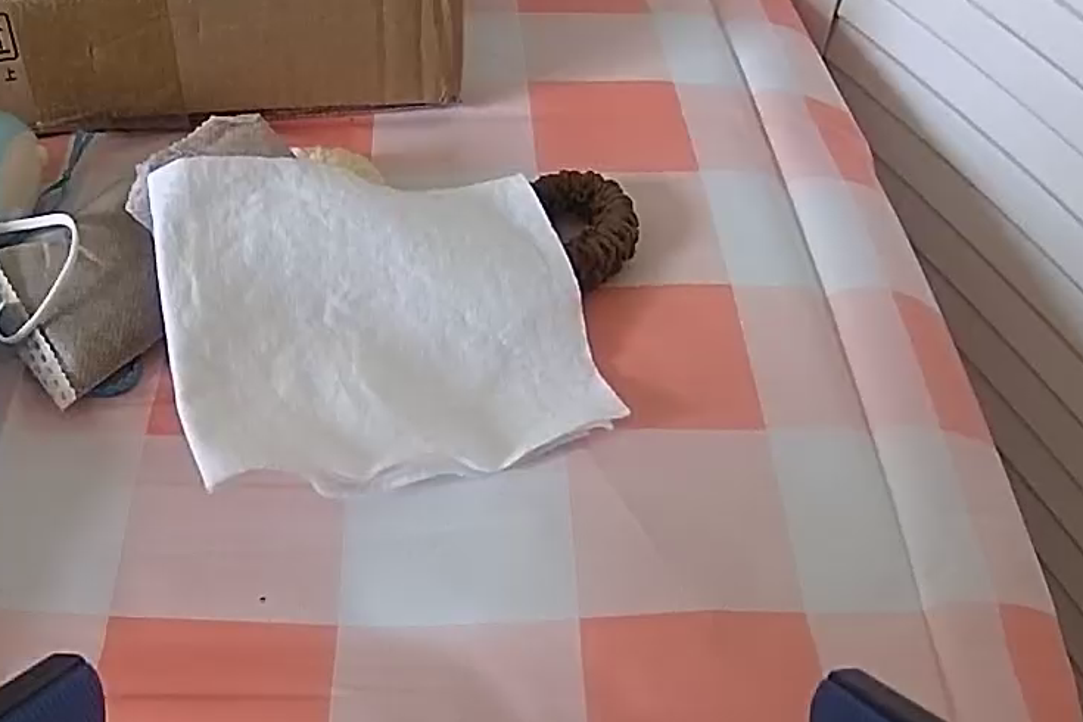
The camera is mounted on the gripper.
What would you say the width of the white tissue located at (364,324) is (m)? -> Just about 0.113 m.
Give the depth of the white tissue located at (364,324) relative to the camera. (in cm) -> I'd say 28.8 cm.
